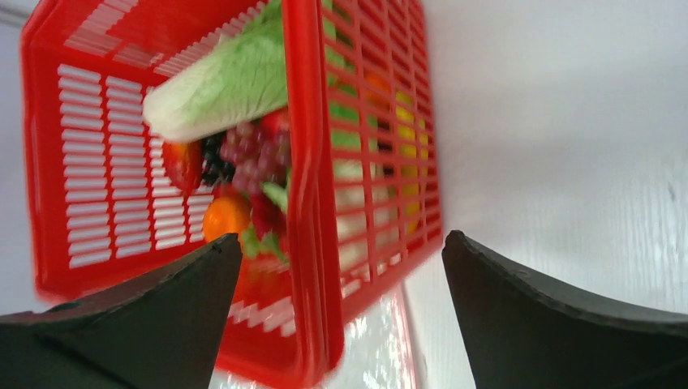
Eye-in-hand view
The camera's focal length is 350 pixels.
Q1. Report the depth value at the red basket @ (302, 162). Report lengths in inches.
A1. Its depth is about 6.2 inches.

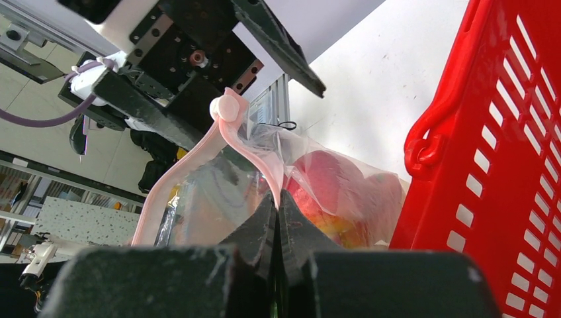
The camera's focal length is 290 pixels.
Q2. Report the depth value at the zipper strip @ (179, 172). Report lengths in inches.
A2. Its depth is about 7.0 inches.

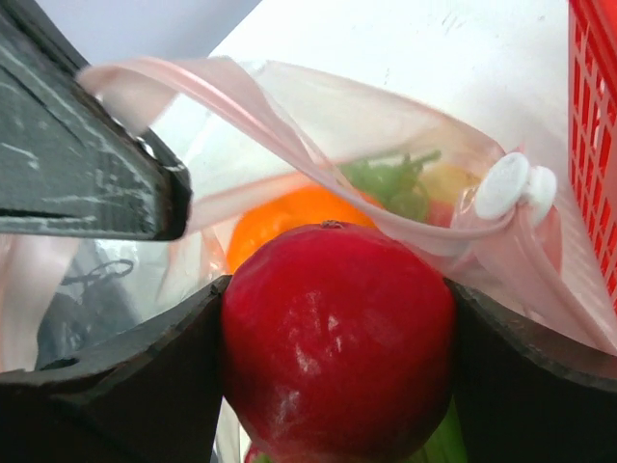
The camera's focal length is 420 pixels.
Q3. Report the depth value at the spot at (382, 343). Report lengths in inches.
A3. Its depth is about 3.7 inches.

